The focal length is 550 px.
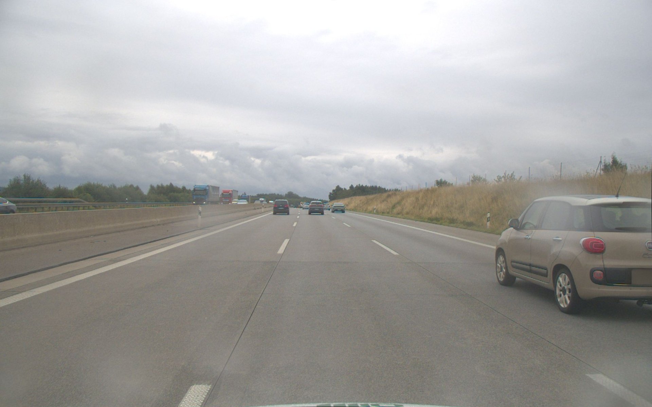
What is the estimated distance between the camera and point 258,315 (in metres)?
7.40

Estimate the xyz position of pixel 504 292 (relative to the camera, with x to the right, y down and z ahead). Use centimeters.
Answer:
(297, 151, 941)

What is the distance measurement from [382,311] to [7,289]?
21.0 feet

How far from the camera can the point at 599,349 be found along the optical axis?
19.2 ft

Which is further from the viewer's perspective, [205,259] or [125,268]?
[205,259]

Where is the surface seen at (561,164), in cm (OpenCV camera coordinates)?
(1646, -243, 3918)

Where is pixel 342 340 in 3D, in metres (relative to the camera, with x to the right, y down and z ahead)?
(0.12, 1.47, 6.04)

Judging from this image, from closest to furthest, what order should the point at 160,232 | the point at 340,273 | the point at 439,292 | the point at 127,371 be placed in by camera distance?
1. the point at 127,371
2. the point at 439,292
3. the point at 340,273
4. the point at 160,232

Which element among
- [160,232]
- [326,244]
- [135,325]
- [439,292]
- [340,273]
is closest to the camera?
[135,325]

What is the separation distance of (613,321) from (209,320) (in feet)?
16.6

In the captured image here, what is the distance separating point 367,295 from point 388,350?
3195 mm

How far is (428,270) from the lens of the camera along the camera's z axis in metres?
12.4

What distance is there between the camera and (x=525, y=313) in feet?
25.2

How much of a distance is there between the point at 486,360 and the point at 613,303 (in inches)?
90.4

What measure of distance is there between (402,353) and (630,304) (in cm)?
285

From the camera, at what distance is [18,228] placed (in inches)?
594

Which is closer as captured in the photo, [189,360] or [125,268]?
[189,360]

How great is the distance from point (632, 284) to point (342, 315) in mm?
3527

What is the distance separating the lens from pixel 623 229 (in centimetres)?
667

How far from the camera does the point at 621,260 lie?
6.49 m

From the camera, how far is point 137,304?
8.05m

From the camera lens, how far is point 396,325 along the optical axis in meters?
6.84

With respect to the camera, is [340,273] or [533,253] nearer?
[533,253]
